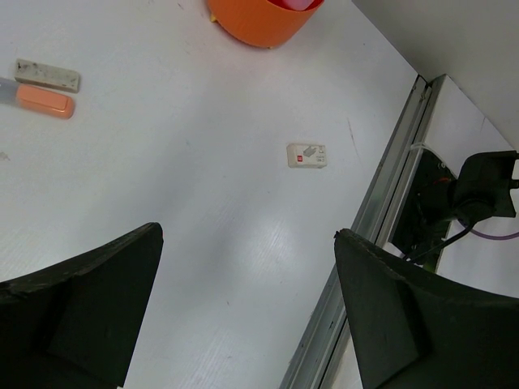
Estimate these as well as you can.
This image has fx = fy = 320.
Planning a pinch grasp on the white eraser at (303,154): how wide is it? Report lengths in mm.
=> Best guess: 33 millimeters.
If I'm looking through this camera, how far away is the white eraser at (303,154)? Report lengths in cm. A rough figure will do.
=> Roughly 43 centimeters.
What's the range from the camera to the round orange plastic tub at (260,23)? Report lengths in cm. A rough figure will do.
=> Roughly 38 centimeters from the viewpoint.
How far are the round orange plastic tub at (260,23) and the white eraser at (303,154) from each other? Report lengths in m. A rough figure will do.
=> approx 0.17 meters
